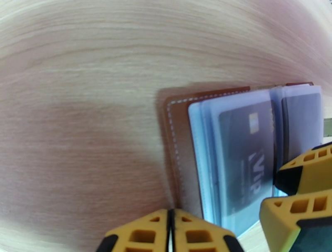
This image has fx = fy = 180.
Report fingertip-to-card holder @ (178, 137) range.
approx 45 millimetres

